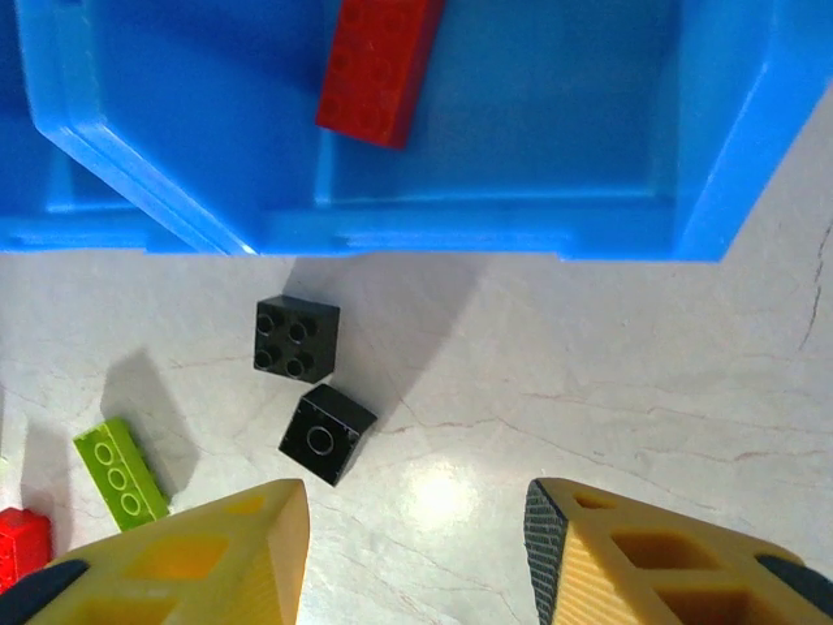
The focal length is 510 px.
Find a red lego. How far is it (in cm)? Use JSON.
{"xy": [383, 42], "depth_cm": 18.3}
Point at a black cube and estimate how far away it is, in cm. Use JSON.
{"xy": [328, 423], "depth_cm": 22.2}
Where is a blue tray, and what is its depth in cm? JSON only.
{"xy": [588, 129], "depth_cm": 18.4}
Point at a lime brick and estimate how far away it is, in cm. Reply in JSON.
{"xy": [113, 461], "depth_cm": 28.5}
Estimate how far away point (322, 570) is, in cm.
26.8
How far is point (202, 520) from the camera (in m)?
0.074
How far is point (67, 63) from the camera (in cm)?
11.7
